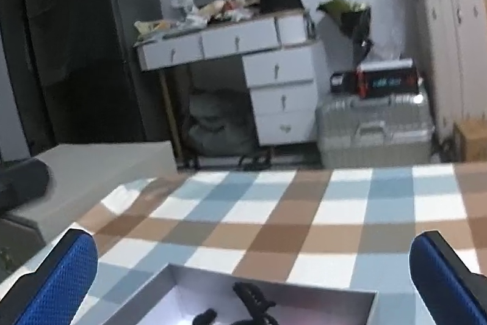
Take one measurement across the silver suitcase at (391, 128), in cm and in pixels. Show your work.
Actual size ≈ 47.7 cm
Edges: (317, 137), (433, 123)
Size in pixels = sqrt((433 - 317)^2 + (137 - 123)^2) = 117 px
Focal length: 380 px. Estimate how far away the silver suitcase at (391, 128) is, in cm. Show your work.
Distance from the camera = focal length * actual size / size in pixels = 380 * 47.7 / 117 = 154.9 cm
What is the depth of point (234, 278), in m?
0.278
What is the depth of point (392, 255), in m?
0.358
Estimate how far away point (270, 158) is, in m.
1.956
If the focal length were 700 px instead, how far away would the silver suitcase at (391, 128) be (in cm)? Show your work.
Distance from the camera = focal length * actual size / size in pixels = 700 * 47.7 / 117 = 285.4 cm
